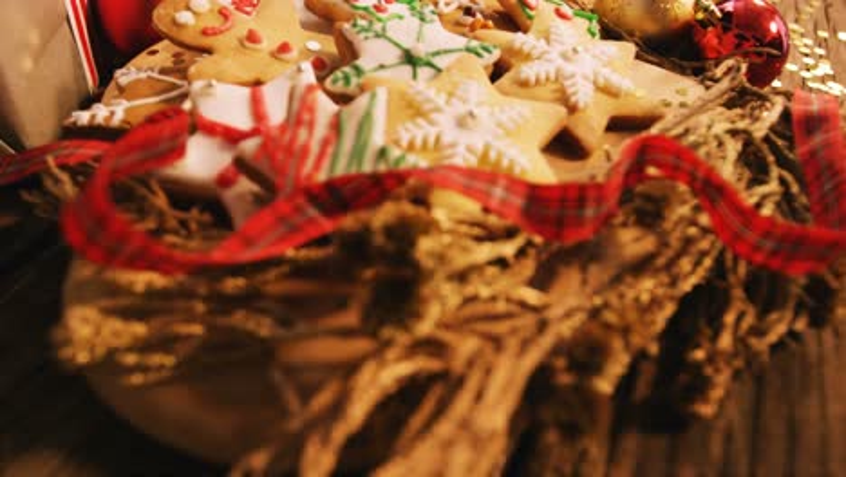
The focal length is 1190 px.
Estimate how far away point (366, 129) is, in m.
0.43
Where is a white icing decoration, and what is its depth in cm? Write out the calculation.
Position in the image: (463, 129)
Edges: (400, 125), (523, 154)
Apparent span = √((523 − 400)² + (154 − 125)²) = 126 px
Actual span ≈ 4.7 cm
Distance = focal length × actual span / apparent span = 1190 × 4.7 / 126 = 44.4 cm
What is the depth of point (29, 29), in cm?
48.4
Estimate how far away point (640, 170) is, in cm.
42.7
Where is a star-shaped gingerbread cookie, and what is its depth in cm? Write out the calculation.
Position in the image: (470, 123)
Edges: (367, 87), (548, 141)
Apparent span = √((548 − 367)² + (141 − 87)²) = 189 px
Actual span ≈ 7.1 cm
Distance = focal length × actual span / apparent span = 1190 × 7.1 / 189 = 44.7 cm
